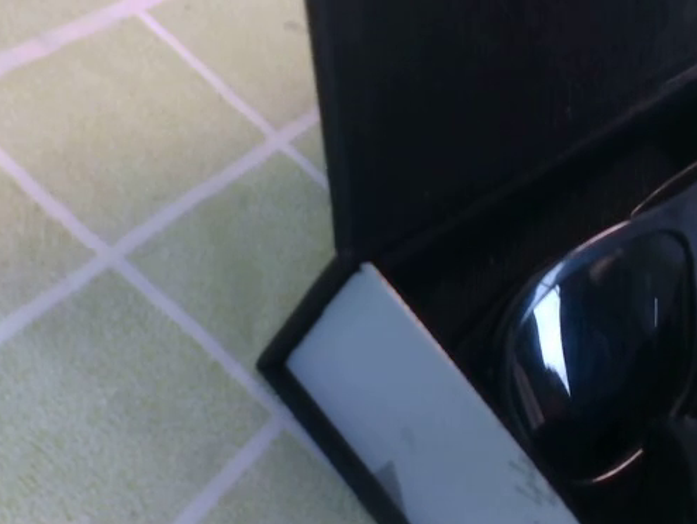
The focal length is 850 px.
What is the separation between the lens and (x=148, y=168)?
15.5cm

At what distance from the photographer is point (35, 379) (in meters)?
0.127

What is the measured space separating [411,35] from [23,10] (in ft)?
0.281

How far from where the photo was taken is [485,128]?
132 mm

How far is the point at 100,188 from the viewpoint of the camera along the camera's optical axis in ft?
0.488

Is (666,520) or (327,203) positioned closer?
(666,520)

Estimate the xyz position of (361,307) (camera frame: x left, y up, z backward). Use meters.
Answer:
(-0.002, -0.006, -0.120)

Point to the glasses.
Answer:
(639,334)

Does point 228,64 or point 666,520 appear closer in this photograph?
point 666,520

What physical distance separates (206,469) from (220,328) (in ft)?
0.081

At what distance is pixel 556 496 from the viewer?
109mm

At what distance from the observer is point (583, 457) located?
0.134 m

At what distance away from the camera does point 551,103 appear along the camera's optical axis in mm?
146

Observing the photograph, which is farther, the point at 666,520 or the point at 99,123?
the point at 99,123

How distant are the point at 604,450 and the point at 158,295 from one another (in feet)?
0.254

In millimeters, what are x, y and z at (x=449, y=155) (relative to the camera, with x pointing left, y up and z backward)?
(-15, 16, -127)

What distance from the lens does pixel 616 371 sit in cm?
14.0
